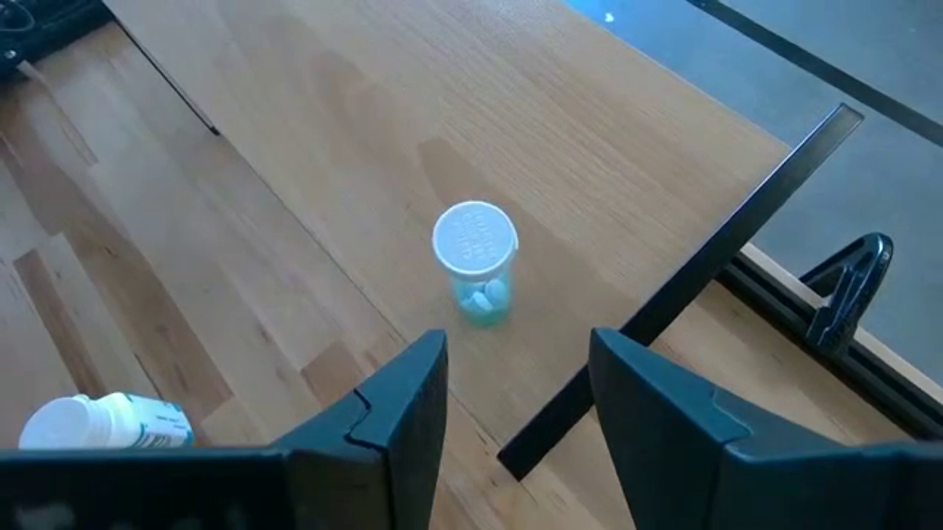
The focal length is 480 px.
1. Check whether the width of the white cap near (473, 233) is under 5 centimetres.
yes
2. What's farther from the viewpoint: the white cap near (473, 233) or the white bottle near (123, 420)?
white bottle
